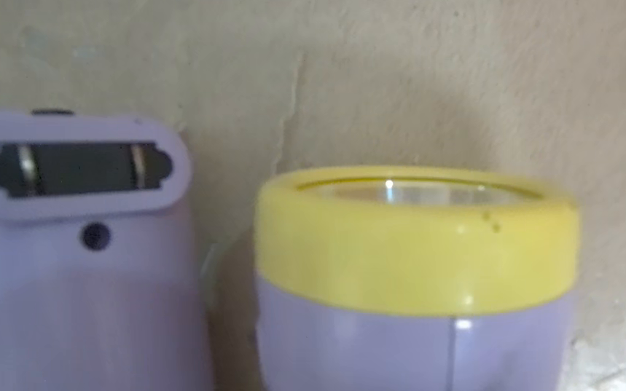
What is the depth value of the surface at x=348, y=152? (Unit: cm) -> 9.5 centimeters, roughly.
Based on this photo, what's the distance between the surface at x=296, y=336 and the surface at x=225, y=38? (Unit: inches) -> approx 2.3 inches
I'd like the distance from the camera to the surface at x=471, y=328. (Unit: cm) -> 5.5 centimeters, roughly.
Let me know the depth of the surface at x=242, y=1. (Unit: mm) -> It's about 99 millimeters away.
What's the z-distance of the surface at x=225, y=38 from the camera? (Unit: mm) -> Around 100 millimeters.
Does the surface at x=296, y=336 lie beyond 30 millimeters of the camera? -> Yep.
